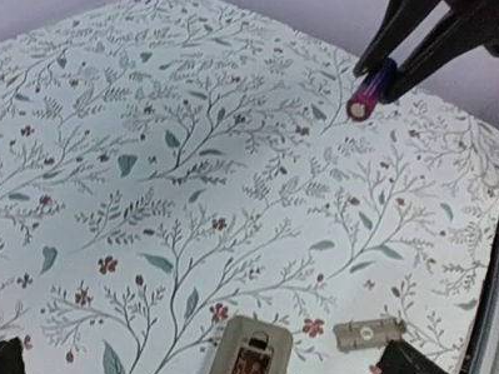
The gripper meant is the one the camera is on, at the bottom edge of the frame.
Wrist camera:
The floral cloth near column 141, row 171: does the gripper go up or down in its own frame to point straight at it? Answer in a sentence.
For pointing at the floral cloth near column 141, row 171, the required vertical shift in the gripper's frame is down.
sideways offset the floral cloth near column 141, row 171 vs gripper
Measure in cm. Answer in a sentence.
Taken left-right from the claw, the floral cloth near column 141, row 171 is located 5.9 cm to the left.
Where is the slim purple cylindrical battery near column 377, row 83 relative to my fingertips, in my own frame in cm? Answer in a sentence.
Seen from the gripper's frame, the fingertips reach the slim purple cylindrical battery near column 377, row 83 by moving 6.6 cm to the right, 4.6 cm up and 8.5 cm forward.
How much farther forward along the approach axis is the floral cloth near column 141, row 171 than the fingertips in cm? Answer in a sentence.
The forward offset of the floral cloth near column 141, row 171 from the gripper's fingertips along the tool axis is 30.3 cm.
